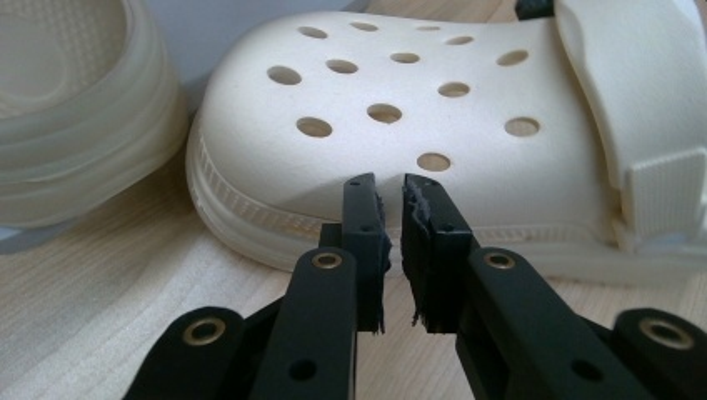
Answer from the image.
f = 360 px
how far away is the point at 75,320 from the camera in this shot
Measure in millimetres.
The depth is 125 millimetres.
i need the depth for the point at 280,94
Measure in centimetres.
I'd estimate 12.4 centimetres.
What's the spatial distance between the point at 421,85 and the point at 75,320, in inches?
I'd say 5.9 inches.
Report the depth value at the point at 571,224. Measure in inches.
Roughly 5.0 inches.
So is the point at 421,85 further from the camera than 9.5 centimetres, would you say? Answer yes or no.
yes
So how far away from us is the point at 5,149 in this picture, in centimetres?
About 9.0 centimetres.
